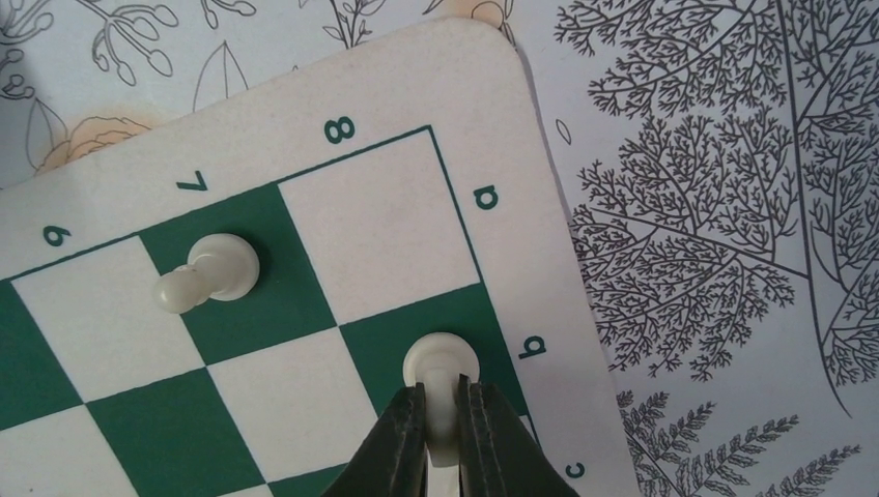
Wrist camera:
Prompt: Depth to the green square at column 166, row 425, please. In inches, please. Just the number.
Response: 4.6

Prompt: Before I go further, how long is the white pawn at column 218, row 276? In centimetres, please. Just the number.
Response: 2.2

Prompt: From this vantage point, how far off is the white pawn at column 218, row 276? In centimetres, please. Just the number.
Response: 9.4

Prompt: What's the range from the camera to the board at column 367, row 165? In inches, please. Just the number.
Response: 3.9

